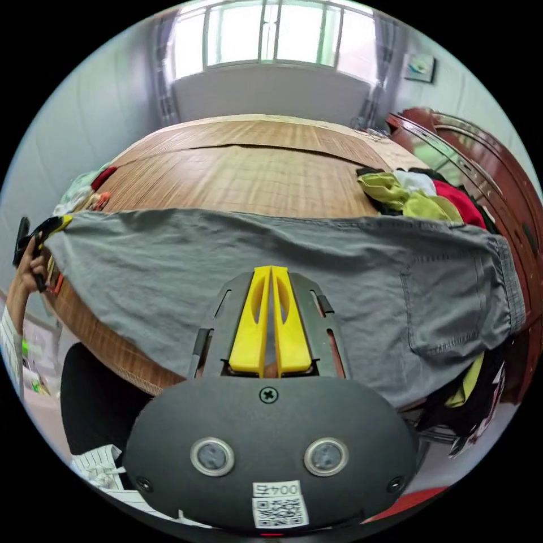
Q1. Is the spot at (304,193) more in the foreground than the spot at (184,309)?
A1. nope

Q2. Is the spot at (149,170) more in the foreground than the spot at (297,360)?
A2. nope

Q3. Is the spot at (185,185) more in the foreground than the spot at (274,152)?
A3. yep

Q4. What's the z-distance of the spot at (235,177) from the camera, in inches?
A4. 15.6

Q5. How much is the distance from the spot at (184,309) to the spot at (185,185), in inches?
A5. 15.1

